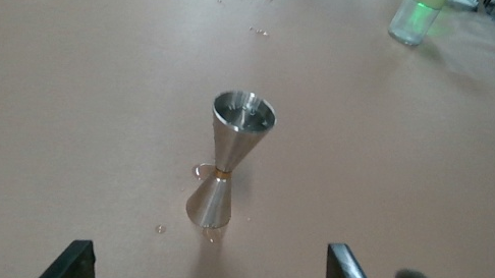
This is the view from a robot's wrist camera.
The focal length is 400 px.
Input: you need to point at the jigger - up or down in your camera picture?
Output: up
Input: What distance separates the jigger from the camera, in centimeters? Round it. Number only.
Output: 30
